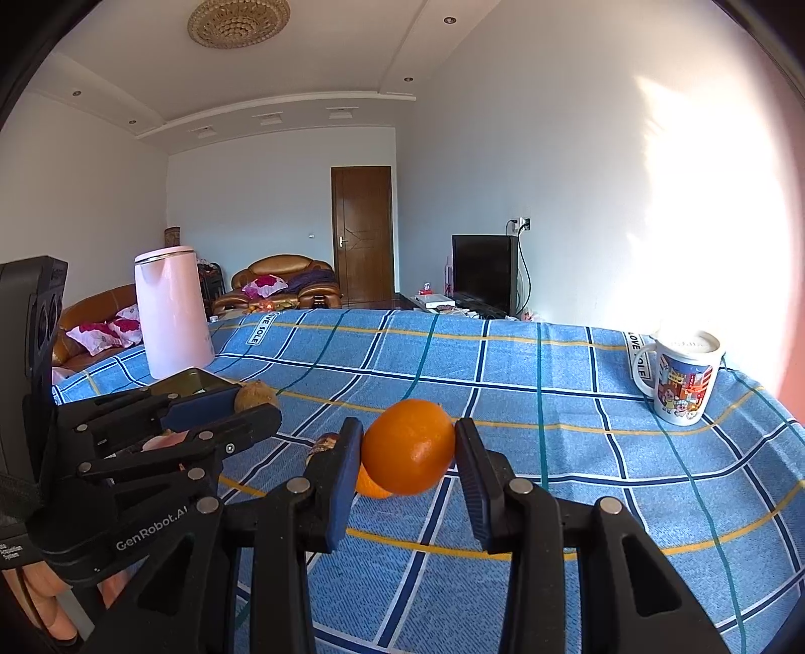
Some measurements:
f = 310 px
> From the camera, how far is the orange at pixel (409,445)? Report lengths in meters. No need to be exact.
About 0.10 m.
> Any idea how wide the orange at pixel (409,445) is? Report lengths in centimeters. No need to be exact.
4 cm
